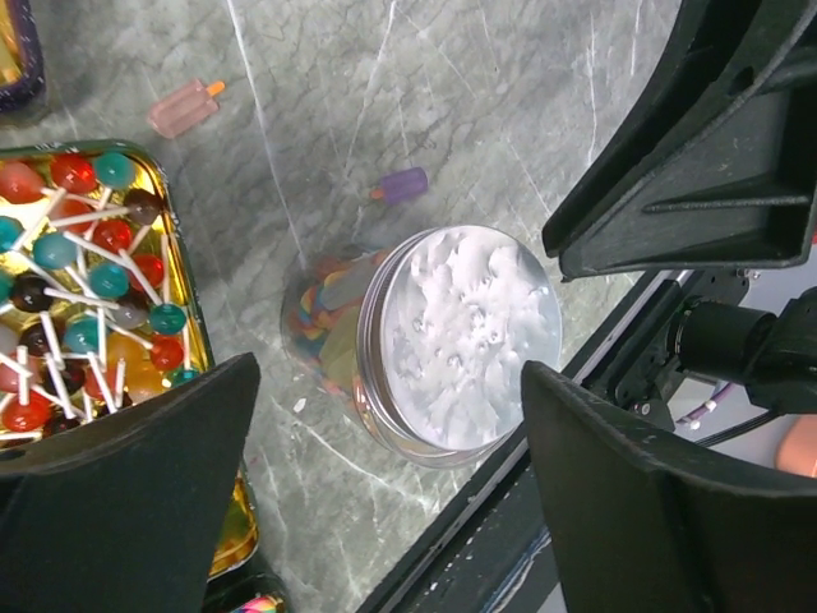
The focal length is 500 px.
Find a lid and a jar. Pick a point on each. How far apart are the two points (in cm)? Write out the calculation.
Lid: pixel (469, 307), depth ≈ 17.8 cm
Jar: pixel (421, 331), depth ≈ 17.0 cm
Gap in the image plane ≈ 1.9 cm
Depth gap = 17.8 - 17.0 = 0.8 cm
Distance = √(gap in the image plane² + depth gap²) = √(1.9² + 0.8²) = 2.1 cm
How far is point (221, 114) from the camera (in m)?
0.222
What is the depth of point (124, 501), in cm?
8.0
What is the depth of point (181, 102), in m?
0.212
